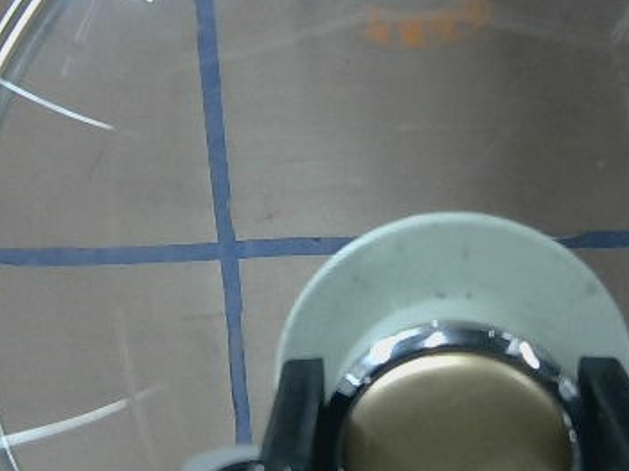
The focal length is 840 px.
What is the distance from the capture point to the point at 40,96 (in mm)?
410

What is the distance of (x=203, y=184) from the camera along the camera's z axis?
46.3 cm

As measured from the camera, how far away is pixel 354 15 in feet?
1.394

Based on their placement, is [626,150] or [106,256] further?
[106,256]

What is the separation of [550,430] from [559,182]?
324mm

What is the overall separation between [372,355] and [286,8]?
317mm

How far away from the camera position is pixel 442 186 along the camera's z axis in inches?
17.59

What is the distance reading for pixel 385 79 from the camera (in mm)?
436

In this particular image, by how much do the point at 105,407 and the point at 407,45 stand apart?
0.892ft

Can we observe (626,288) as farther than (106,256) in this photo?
No

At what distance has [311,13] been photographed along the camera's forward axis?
0.426 m

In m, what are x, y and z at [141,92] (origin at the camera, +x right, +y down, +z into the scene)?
(-0.091, -0.075, 0.450)

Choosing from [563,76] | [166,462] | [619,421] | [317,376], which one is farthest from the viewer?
[166,462]

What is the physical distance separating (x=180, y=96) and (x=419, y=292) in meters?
0.320

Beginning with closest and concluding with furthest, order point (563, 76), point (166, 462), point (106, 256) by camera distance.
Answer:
1. point (563, 76)
2. point (106, 256)
3. point (166, 462)

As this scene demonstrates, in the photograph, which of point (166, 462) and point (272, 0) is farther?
point (166, 462)

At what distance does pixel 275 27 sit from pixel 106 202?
13.4cm

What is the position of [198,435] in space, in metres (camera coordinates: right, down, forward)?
(-0.067, 0.117, 0.506)

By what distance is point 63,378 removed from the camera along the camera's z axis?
50.6 cm

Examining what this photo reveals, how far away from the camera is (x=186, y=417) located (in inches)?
19.84

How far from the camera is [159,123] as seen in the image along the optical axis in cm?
45.6

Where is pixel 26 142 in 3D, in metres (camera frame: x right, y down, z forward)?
(-0.151, -0.049, 0.458)

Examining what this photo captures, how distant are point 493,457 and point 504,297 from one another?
3.1 cm
